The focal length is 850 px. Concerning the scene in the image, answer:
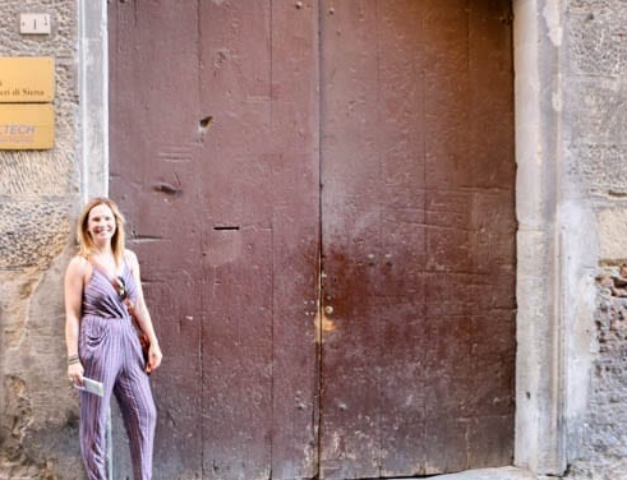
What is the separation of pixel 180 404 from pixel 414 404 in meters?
1.09

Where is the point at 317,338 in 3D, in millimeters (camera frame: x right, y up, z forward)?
(18, -458, 3958)

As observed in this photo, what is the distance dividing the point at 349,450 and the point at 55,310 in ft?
4.89

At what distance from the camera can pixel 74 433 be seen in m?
3.52

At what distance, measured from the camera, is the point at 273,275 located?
3.90 meters

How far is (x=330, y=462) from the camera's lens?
398cm

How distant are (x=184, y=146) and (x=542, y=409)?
2.01 meters

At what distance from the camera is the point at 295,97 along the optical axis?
3877mm

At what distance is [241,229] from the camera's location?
12.7ft

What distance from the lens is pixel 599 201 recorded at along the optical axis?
3814mm

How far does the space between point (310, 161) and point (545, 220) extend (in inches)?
43.2

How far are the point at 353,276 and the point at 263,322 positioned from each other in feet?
1.53

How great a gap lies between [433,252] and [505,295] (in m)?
0.41

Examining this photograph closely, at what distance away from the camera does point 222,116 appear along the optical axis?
12.6ft

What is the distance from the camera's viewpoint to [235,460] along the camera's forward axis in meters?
3.91

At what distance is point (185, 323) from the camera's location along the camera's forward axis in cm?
384

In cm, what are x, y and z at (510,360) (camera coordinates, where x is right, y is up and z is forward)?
(94, -58, 407)

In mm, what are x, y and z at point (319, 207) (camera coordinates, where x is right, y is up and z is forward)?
(30, 151, 3921)
